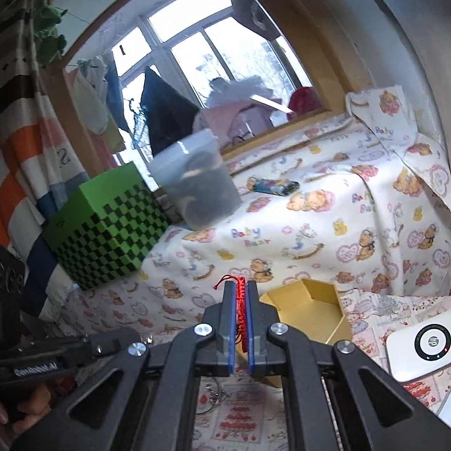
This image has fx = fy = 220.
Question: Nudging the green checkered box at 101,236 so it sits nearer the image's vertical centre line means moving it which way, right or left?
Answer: Right

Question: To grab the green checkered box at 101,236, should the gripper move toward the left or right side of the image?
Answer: Left

